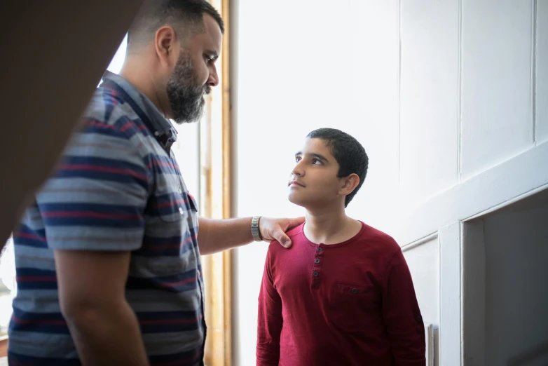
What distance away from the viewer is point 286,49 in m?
1.72

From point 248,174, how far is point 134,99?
1105 mm

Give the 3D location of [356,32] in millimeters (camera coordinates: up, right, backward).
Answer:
(534, 293, -1491)

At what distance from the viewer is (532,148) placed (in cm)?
107

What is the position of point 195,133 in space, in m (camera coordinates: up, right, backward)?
(0.22, -0.35, -1.89)

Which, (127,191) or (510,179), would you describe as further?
(510,179)

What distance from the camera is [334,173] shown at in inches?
44.8

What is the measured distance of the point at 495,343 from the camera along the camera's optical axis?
4.10ft

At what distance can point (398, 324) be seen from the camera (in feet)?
3.39

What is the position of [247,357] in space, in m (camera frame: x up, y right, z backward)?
(-0.75, -0.11, -1.81)

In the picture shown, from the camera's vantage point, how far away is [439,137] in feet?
4.11

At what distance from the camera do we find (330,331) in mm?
1049

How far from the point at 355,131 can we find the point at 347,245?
52cm

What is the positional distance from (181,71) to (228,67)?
106 cm

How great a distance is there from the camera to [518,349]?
4.35 feet

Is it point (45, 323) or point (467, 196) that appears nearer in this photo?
point (45, 323)

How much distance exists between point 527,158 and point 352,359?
0.67 meters

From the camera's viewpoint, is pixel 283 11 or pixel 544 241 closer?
pixel 544 241

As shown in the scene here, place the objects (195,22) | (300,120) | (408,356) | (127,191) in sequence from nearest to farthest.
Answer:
1. (127,191)
2. (195,22)
3. (408,356)
4. (300,120)

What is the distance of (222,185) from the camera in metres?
1.85

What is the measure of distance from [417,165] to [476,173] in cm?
18

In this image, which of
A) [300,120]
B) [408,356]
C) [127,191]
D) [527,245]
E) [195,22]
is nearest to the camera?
[127,191]

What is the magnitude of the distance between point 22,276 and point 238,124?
1293 mm
